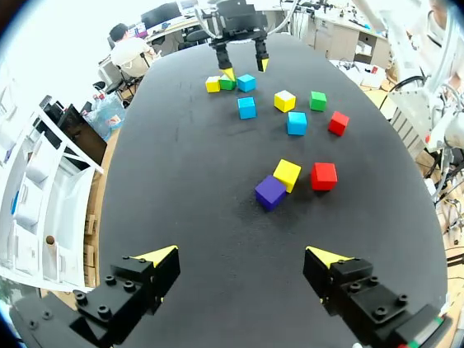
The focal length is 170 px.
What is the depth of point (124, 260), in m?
0.074
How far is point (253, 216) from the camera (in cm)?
23.6
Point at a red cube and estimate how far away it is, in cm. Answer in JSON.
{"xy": [324, 176], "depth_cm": 21.8}
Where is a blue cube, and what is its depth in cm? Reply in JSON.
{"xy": [296, 124], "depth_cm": 26.9}
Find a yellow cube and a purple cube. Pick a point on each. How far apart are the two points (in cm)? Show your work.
Yellow cube: pixel (287, 171), depth ≈ 22.7 cm
Purple cube: pixel (270, 190), depth ≈ 21.8 cm
Difference in the image plane ≈ 3.5 cm
Depth difference = 22.7 - 21.8 = 0.9 cm
Distance = √(difference in the image plane² + depth difference²) = √(3.5² + 0.9²) = 3.6 cm
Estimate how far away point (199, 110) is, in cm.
35.2
